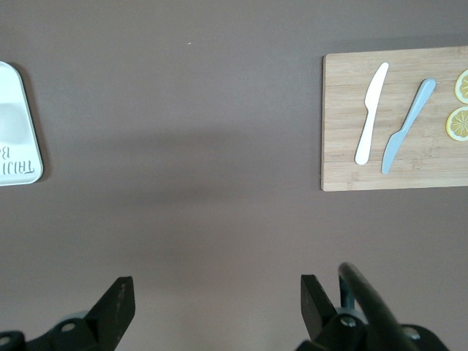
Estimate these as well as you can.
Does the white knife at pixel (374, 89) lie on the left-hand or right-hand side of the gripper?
right
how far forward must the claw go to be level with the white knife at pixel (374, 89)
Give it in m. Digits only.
0.331
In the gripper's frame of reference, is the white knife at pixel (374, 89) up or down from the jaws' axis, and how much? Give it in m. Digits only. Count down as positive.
-0.170
